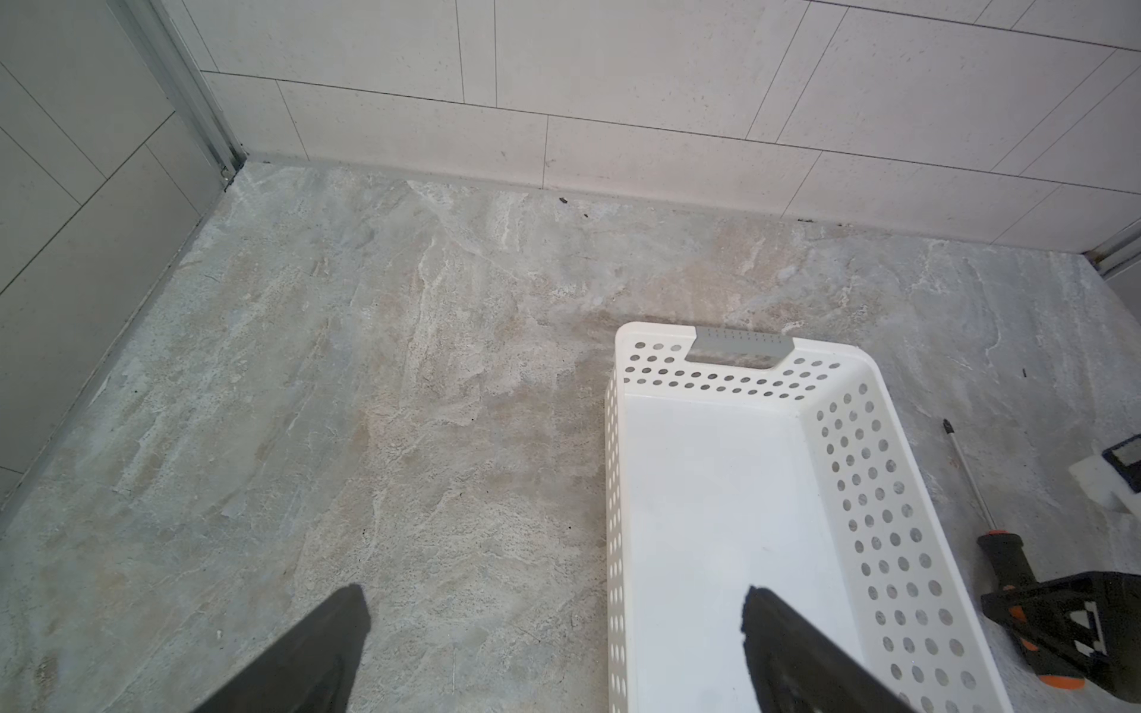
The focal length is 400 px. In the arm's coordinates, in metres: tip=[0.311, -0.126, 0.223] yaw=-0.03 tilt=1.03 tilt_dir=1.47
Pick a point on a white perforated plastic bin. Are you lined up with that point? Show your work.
White perforated plastic bin: at (766, 483)
Where the gripper would land if lowered vertically: (526, 615)
Offset right in the image: about 0.199 m
Offset up in the image: about 0.089 m
Image right, in the arm's axes = (cos(yaw), sin(yaw)) = (cos(-0.03), sin(-0.03)) = (1.000, -0.030)
Image up, in the arm's axes = (-sin(yaw), cos(yaw)) = (0.030, 1.000)
Move = offset right * image right + offset up * image up = 0.199 * (1.000, -0.030) + 0.089 * (0.030, 1.000) = (0.202, 0.083) m
New position = tip + move = (0.311, -0.126) + (0.202, 0.083) = (0.513, -0.043) m
Length of the move = sqrt(0.202^2 + 0.083^2) = 0.218 m
Lined up (within 0.02 m)? 0.218 >= 0.02, so no
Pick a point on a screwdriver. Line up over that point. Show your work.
Screwdriver: at (1000, 543)
Where the gripper would land if lowered vertically: (526, 615)
Offset right in the image: about 0.372 m
Offset up in the image: about 0.045 m
Image right, in the arm's axes = (cos(yaw), sin(yaw)) = (cos(-0.03), sin(-0.03)) = (1.000, -0.030)
Image up, in the arm's axes = (-sin(yaw), cos(yaw)) = (0.030, 1.000)
Move = offset right * image right + offset up * image up = 0.372 * (1.000, -0.030) + 0.045 * (0.030, 1.000) = (0.373, 0.034) m
New position = tip + move = (0.311, -0.126) + (0.373, 0.034) = (0.684, -0.092) m
Length of the move = sqrt(0.373^2 + 0.034^2) = 0.375 m
Lined up already (within 0.02 m)? 0.375 >= 0.02, so no
